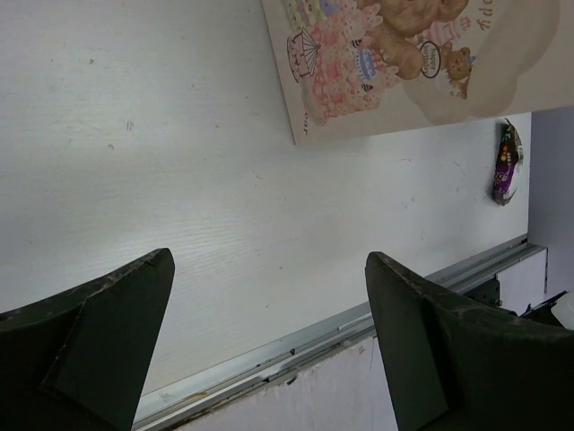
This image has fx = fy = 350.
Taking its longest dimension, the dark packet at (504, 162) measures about 11.5 cm.
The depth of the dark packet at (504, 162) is 52.4 cm.
